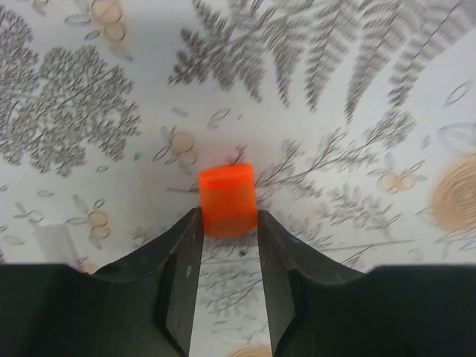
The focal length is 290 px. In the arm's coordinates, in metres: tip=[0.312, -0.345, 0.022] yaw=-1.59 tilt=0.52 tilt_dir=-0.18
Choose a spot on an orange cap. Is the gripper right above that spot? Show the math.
Orange cap: pixel (227, 186)
Where the gripper would land: (229, 216)
Offset right in the picture: about -0.001 m
Offset up in the picture: about 0.020 m
Picture right, in the arm's axes = (cos(yaw), sin(yaw)) = (cos(-1.59), sin(-1.59)) = (-0.019, -1.000)
Picture up, in the arm's axes = (-sin(yaw), cos(yaw)) = (1.000, -0.019)
Move = offset right * picture right + offset up * picture up = -0.001 * (-0.019, -1.000) + 0.020 * (1.000, -0.019) = (0.020, 0.001) m
Target = tip + move = (0.312, -0.345) + (0.020, 0.001) = (0.332, -0.344) m
Distance to move = sqrt(0.020^2 + 0.001^2) = 0.02002 m
Lined up (within 0.02 m)? 0.02002 >= 0.02, so no
